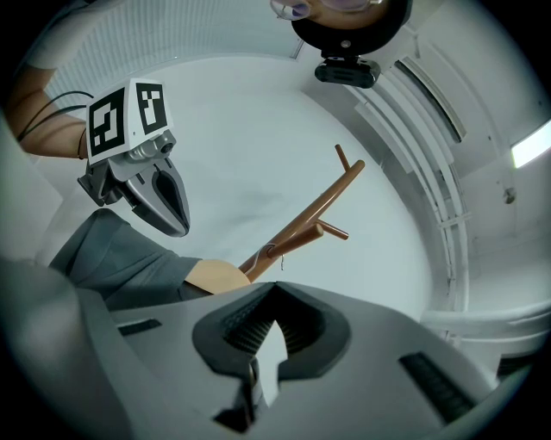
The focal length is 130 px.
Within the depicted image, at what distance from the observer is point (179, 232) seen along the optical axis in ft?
0.43

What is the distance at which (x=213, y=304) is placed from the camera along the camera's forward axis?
0.06 m

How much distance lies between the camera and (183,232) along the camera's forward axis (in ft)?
0.44

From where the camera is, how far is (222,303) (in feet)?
0.21

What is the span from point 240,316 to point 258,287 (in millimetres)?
31

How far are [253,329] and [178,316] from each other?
5.4 cm

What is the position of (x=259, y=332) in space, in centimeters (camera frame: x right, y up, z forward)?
(-1.2, -9.1, 8.5)

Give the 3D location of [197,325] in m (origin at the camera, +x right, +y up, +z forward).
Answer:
(-0.033, -0.045, 0.042)

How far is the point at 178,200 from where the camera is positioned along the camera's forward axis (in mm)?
142

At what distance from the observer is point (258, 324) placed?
8.1 cm

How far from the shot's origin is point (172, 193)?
13.9 centimetres

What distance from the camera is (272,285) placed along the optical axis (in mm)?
95

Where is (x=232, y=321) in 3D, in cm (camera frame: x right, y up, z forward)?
(-2.2, -5.3, 5.6)

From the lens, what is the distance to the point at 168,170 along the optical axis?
0.14 metres
